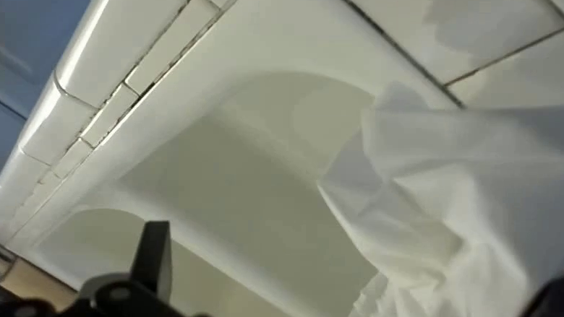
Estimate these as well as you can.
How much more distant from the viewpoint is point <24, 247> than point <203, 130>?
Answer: 7.2 inches.
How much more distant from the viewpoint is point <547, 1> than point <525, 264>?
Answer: 2.8 inches.
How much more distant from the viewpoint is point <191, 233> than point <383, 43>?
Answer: 13.9 inches.
